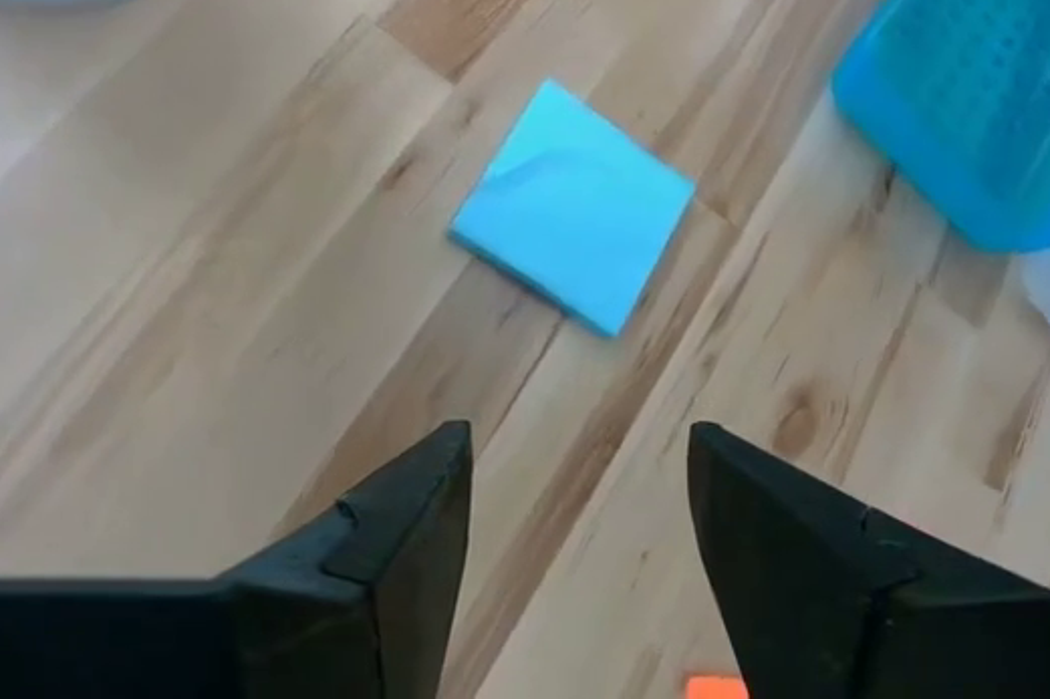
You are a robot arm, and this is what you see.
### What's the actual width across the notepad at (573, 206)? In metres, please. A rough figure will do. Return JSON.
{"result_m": 0.08}

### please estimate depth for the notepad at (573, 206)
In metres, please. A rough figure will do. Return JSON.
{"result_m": 0.26}

